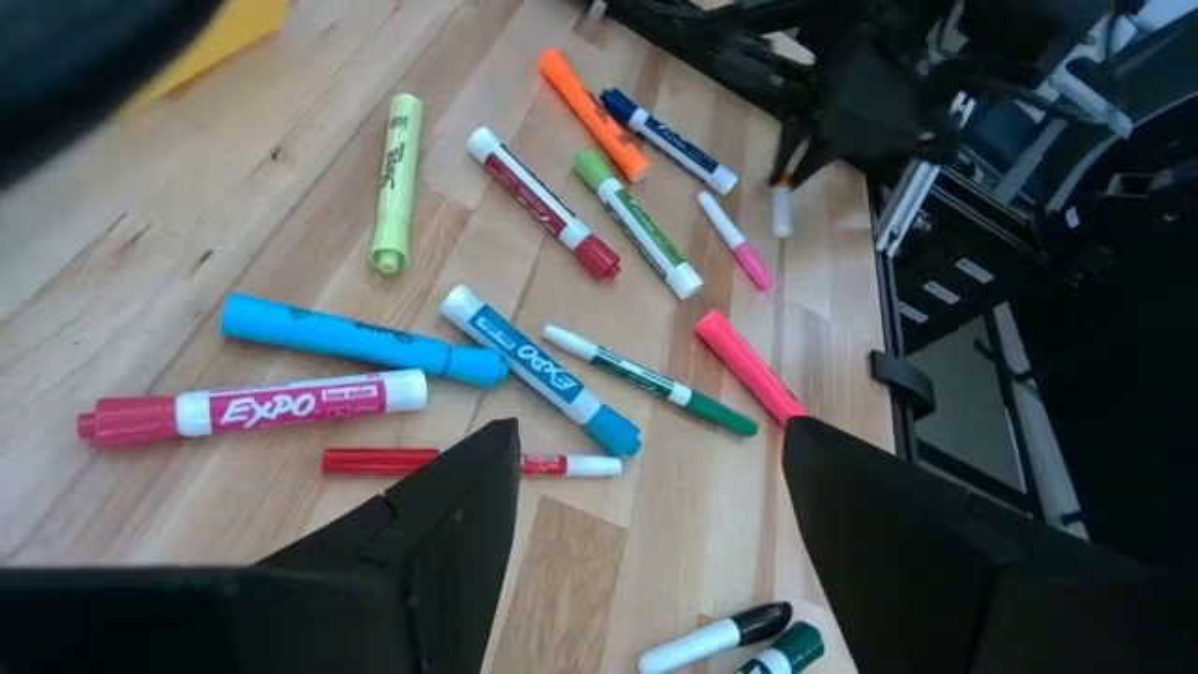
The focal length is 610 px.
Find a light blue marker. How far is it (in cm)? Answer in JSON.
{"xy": [358, 341], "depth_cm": 26.5}
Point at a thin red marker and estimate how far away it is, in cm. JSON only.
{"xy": [390, 461], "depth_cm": 25.3}
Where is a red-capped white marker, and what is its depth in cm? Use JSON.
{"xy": [253, 410], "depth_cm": 23.2}
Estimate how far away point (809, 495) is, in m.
0.096
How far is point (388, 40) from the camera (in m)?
0.397
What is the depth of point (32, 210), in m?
0.248
